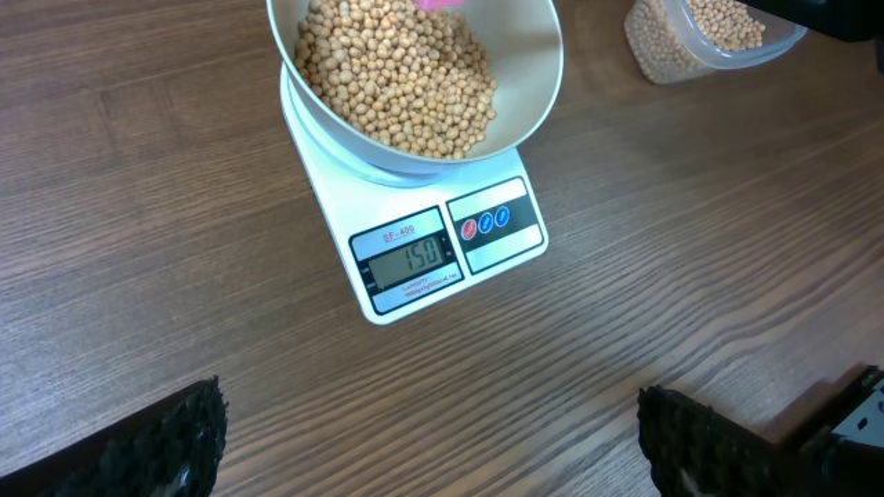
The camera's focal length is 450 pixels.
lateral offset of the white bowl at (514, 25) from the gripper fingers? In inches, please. right: 1.9
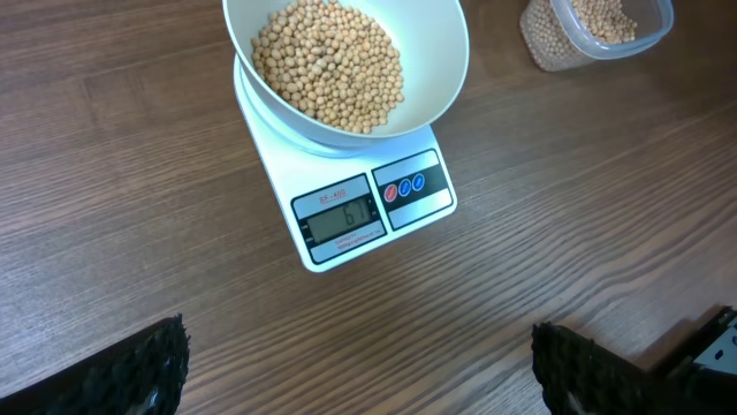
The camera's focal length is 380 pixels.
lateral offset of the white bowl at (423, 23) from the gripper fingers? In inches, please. right: 1.7
